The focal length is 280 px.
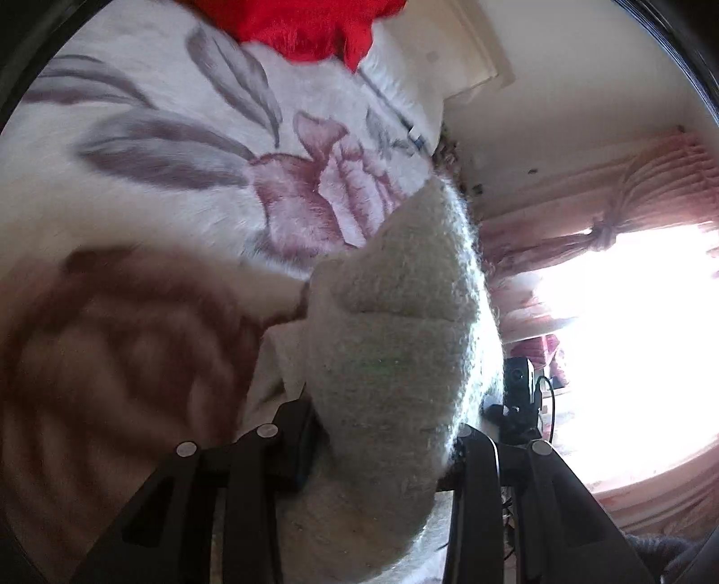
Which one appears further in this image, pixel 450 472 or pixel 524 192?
pixel 524 192

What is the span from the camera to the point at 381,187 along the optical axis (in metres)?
0.56

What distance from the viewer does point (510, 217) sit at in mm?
1469

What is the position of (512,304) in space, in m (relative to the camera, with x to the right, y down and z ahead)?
(0.848, -0.005, 1.394)

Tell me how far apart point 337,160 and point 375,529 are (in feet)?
1.66

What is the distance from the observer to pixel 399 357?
7.7 cm

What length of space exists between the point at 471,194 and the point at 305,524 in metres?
2.00

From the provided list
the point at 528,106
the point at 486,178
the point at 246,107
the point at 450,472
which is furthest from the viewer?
the point at 486,178

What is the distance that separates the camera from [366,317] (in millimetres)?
83

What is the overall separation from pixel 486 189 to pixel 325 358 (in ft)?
6.66

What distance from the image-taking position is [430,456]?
0.228ft

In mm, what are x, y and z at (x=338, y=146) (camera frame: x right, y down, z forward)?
(-45, -300, 455)

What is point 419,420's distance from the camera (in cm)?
7.3

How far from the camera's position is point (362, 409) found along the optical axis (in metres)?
0.08

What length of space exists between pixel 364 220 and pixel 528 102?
1.56 m

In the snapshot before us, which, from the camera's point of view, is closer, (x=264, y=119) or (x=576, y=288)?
(x=264, y=119)

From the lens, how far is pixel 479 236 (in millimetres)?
1560
